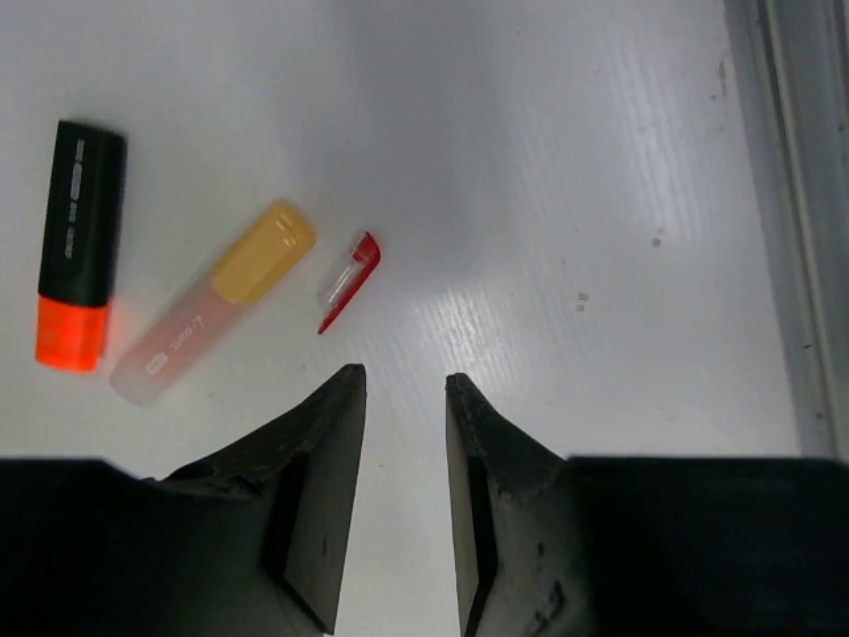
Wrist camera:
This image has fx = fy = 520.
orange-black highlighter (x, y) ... [77, 246]
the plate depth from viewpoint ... no plate in this image
